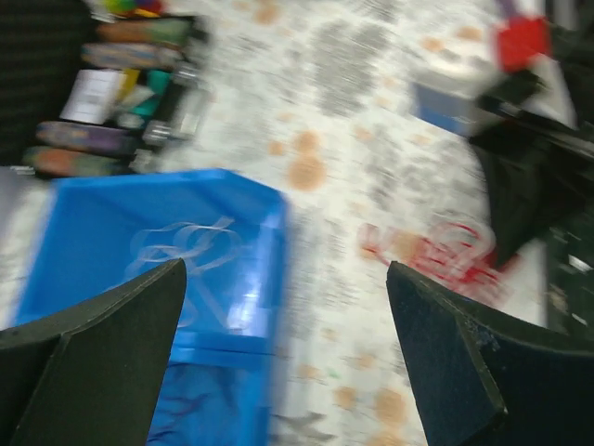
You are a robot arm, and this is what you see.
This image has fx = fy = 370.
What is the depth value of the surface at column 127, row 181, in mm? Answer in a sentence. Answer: In camera coordinates, the surface at column 127, row 181 has a depth of 351 millimeters.
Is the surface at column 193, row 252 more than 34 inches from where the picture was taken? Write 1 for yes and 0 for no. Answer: 0
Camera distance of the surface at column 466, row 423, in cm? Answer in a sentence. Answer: Seen from the camera, the surface at column 466, row 423 lies at a depth of 8.4 centimeters.
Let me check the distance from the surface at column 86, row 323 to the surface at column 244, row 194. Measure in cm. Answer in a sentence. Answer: A string stretched from the surface at column 86, row 323 to the surface at column 244, row 194 would measure 26.6 centimeters.
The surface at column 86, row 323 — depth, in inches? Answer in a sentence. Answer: Along the camera's viewing axis, the surface at column 86, row 323 is 3.2 inches out.
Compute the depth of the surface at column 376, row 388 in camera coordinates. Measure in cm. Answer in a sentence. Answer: The surface at column 376, row 388 lies at roughly 32.4 centimeters from the camera.
